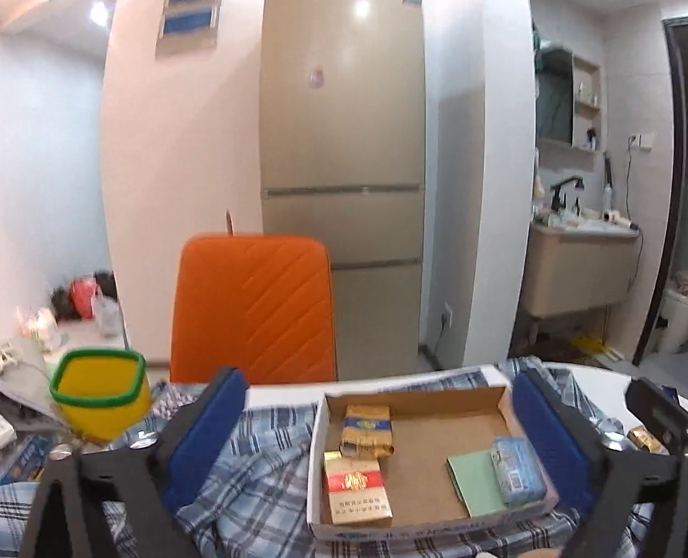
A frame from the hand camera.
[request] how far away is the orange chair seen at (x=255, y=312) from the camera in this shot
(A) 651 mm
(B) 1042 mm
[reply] A
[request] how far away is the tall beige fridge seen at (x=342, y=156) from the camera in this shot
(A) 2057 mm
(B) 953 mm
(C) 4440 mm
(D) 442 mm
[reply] B
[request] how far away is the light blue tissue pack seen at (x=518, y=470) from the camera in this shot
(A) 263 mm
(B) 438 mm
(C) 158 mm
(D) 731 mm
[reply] A
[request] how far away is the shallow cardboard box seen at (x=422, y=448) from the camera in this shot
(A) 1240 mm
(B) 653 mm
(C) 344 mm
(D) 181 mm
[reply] C
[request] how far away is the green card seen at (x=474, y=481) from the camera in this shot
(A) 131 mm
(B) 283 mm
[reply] B
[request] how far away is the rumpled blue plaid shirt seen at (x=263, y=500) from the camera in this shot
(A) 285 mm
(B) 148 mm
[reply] A
